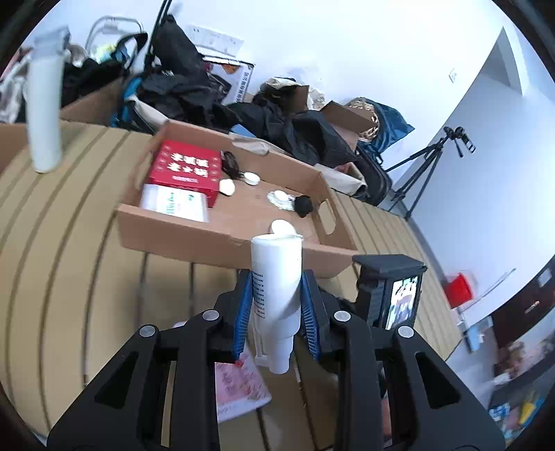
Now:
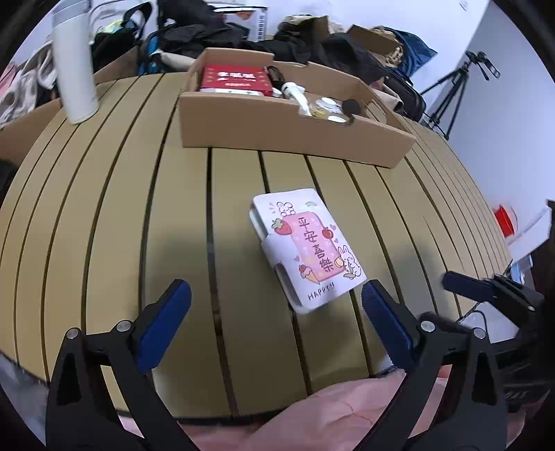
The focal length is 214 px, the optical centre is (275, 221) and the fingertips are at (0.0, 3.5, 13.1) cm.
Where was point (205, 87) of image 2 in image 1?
[152, 179]
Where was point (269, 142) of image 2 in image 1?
[200, 257]
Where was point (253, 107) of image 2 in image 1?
[184, 232]
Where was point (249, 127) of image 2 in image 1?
[181, 246]
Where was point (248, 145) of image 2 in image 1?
[181, 257]
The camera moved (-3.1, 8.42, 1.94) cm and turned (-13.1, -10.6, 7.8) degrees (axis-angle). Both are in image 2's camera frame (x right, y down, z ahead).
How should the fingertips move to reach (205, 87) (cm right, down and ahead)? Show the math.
In image 1: (152, 179)
Lens distortion: too large to triangulate
Estimated depth ≈ 23.3 cm
Right of the camera ≈ -9.3 cm
Down from the camera ≈ -17.8 cm
From the fingertips = (right, down, depth) − fingertips = (-9.3, -17.8, 23.3) − (0.0, 3.5, 13.1) = (-9.3, -21.3, 10.2) cm
Would the fingertips close on that exact spot? no
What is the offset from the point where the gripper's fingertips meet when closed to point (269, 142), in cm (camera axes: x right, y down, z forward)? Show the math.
In image 1: (200, 257)
Lens distortion: too large to triangulate
Estimated depth ≈ 23.2 cm
Right of the camera ≈ -0.7 cm
Down from the camera ≈ -9.0 cm
From the fingertips = (right, down, depth) − fingertips = (-0.7, -9.0, 23.2) − (0.0, 3.5, 13.1) = (-0.7, -12.5, 10.1) cm
Would the fingertips close on that exact spot? no
